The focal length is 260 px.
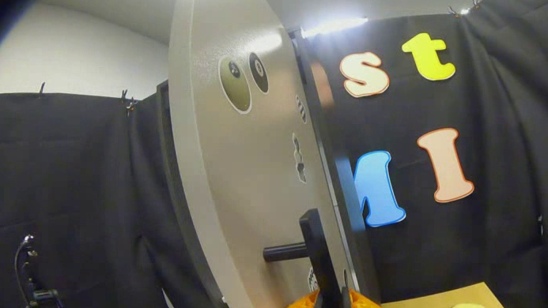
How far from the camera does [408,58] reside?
2.769ft

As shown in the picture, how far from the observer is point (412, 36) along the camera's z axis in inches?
33.53

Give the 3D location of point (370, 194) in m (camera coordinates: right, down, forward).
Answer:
(0.331, 0.157, 0.815)

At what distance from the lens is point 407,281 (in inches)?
28.53

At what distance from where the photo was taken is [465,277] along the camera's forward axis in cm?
63.8

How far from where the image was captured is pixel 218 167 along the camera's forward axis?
116mm

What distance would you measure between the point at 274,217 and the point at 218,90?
94 mm

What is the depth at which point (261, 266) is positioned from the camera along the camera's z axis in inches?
4.64

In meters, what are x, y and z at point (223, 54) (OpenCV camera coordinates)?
(-0.035, -0.071, 0.148)

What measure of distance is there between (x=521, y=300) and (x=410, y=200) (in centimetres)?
70.7

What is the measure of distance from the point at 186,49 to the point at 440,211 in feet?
3.02

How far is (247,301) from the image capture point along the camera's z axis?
0.320 feet

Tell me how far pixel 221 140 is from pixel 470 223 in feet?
3.11

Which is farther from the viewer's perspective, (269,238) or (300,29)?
(300,29)

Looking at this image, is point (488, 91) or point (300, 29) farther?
point (488, 91)

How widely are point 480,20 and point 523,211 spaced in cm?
88.9

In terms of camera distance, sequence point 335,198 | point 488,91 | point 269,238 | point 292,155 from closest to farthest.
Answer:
point 269,238 → point 292,155 → point 335,198 → point 488,91

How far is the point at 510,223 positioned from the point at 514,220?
0.065 ft

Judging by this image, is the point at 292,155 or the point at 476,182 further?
the point at 476,182

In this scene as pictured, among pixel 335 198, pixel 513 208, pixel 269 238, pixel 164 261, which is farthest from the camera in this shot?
pixel 164 261

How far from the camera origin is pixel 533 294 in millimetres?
397

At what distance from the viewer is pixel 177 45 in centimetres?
11.5

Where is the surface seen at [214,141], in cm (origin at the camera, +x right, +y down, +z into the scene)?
(-2.9, -0.7, 11.9)
